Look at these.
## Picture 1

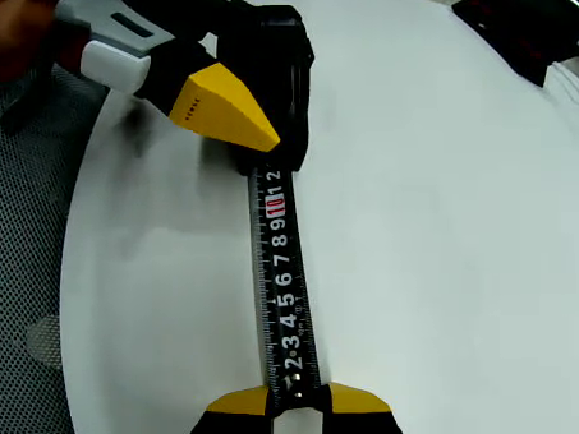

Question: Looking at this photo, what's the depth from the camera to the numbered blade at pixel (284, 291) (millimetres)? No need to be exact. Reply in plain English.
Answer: The camera is 115 mm from the numbered blade at pixel (284, 291).

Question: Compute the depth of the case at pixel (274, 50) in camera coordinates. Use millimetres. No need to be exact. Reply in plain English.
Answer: About 111 mm.

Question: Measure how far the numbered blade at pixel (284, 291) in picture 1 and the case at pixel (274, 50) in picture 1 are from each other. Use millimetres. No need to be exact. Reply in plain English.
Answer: I get 113 mm.

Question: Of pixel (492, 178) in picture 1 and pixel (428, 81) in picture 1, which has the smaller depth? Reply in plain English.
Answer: Pixel (492, 178) in picture 1 is the nearer one.

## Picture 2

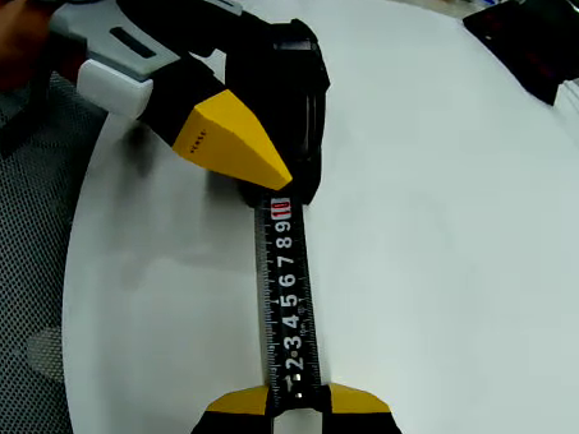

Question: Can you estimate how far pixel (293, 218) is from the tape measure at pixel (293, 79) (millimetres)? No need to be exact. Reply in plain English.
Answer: Just about 67 mm.

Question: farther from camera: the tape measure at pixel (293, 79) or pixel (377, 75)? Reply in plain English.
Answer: Pixel (377, 75) is deeper.

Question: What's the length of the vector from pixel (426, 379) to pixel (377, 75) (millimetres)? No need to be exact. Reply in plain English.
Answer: The distance is about 247 mm.

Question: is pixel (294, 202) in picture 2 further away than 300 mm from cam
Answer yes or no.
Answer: No.

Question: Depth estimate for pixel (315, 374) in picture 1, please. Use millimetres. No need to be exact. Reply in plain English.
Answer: Roughly 100 mm.

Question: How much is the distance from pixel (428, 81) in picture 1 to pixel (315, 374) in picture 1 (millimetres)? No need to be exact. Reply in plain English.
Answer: Looks like 261 mm.

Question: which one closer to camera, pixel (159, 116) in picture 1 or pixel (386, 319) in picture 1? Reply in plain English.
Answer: Pixel (386, 319) in picture 1 is closer.

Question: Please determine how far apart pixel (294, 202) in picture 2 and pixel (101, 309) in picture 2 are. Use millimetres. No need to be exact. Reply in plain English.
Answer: 137 mm

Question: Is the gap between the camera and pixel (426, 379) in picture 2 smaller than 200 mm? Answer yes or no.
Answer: Yes.

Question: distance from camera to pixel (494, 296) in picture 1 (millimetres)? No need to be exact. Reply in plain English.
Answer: About 133 mm from the camera.

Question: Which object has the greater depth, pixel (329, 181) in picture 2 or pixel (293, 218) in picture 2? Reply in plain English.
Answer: It would be pixel (329, 181) in picture 2.

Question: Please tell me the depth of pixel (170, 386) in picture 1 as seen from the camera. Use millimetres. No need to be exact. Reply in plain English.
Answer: 115 mm.

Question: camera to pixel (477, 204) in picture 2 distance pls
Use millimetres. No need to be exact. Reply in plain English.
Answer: I'd say 163 mm.

